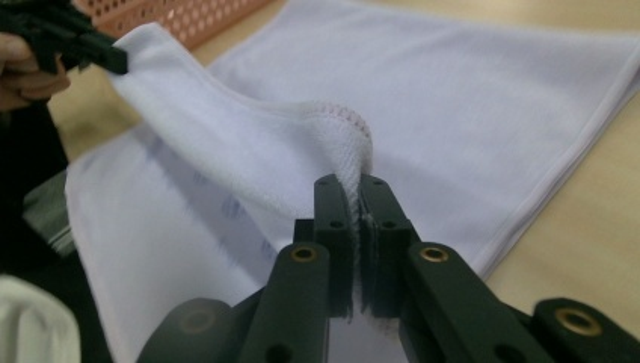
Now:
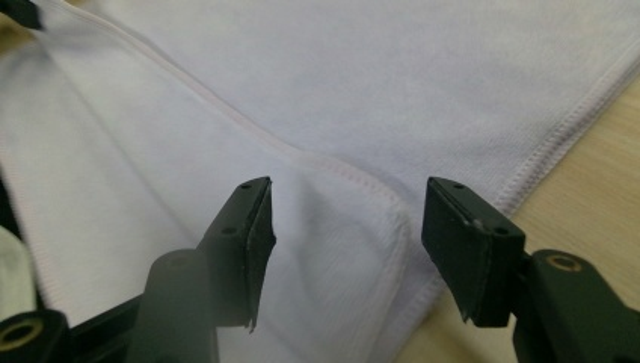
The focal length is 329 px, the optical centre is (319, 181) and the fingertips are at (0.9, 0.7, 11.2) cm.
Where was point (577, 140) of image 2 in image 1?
[524, 231]
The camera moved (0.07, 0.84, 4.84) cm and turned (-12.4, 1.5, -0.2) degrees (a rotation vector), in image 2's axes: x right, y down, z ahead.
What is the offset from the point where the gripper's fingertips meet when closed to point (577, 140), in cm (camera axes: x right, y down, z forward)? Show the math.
In image 1: (524, 231)
Lens distortion: small
Without the rotation = (524, 231) rotated by (12.4, -1.5, 0.2) degrees = (510, 160)
Disparity in x = 510 − 577 = -67 px
Pixels from centre = 510 − 319 = 191 px
Depth = (focal length × move right − pixels from centre × move ahead) ÷ disparity = (329 × 0.07 − 191 × 4.84) ÷ (-67) = (23.03 − 924.44) ÷ (-67) = -901.41 ÷ (-67) = 13.5 cm
Right of the camera = (x − centre x) × depth ÷ focal length = (577 − 319) × 13.5 ÷ 329 = 10.6 cm
Down from the camera = (y − centre y) × depth ÷ focal length = (140 − 181) × 13.5 ÷ 329 = -1.7 cm
Offset = (right, down, depth) − fingertips = (10.6, -1.7, 13.5) − (0.9, 0.7, 11.2) = (9.7, -2.4, 2.3) cm
Between the fingers? no
